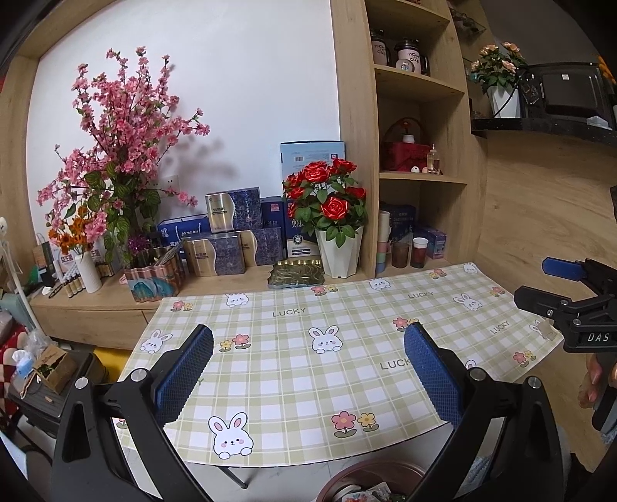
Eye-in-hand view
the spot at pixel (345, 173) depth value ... 73.5 cm.
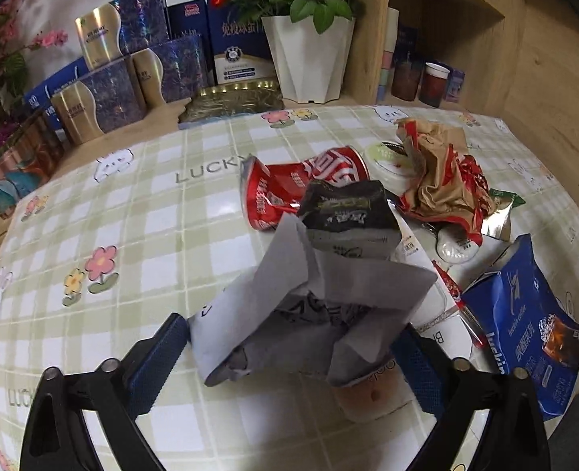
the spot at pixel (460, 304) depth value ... 15.3 cm.
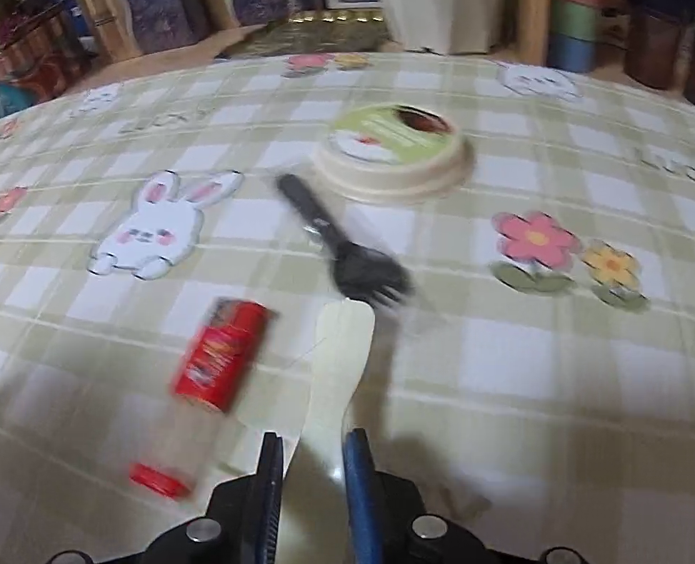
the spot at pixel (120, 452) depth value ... 14.6 cm.
